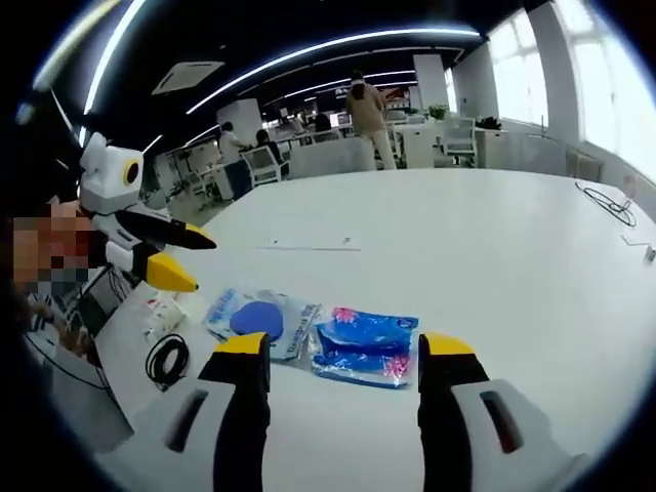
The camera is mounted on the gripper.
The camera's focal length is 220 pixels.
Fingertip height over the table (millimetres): 155
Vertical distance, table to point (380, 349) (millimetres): 21
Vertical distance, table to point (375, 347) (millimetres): 24
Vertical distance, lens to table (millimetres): 270
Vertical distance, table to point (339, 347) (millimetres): 18
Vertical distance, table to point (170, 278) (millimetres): 198
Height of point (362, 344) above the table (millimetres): 26
